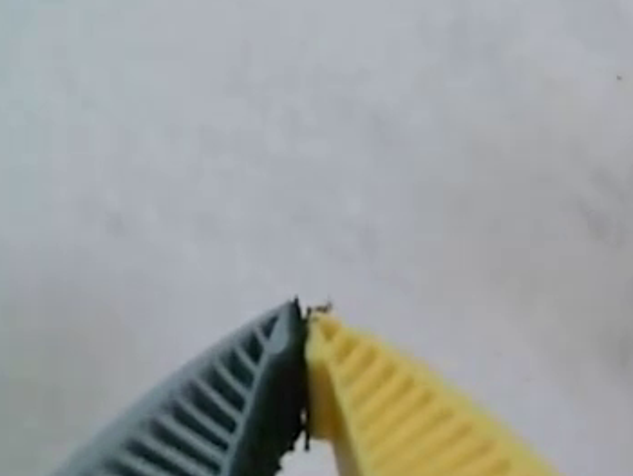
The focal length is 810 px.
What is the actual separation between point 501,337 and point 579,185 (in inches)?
1.99

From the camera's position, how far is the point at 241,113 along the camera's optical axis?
27.4 cm

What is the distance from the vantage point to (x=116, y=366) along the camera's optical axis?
0.858 ft

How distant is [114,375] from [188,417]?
0.528ft

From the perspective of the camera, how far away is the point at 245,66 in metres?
0.28

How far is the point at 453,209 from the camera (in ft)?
0.81

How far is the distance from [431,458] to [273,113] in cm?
18.5

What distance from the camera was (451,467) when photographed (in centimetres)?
9.9

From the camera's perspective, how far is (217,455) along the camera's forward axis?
101 millimetres

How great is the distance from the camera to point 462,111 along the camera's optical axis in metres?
0.25

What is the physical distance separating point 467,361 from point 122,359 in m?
0.11

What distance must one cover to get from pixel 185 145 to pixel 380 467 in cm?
19.1

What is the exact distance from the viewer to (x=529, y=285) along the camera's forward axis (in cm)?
23.2

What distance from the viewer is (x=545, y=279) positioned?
0.23 m

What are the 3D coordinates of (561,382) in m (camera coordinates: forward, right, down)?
(0.222, 0.067, 0.039)

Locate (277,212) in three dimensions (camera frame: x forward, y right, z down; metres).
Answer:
(0.262, -0.012, -0.008)

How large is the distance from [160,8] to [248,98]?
5.2 cm

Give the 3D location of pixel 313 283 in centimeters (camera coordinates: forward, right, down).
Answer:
(25.2, -0.1, 1.4)
